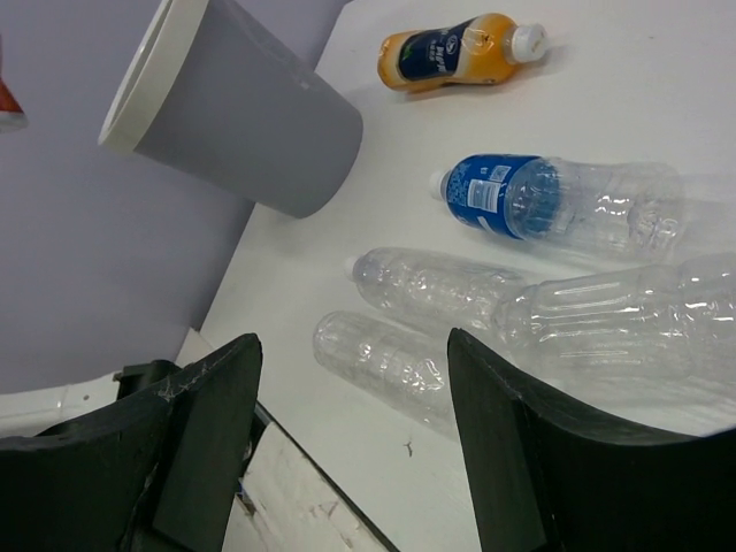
Q: lateral offset of the bottle at pixel x=481, y=51 from the gripper fingers?
A: About 11.2 cm right.
Q: How far forward until the jaws are level with the bottle at pixel x=481, y=51?
A: Roughly 35.8 cm.
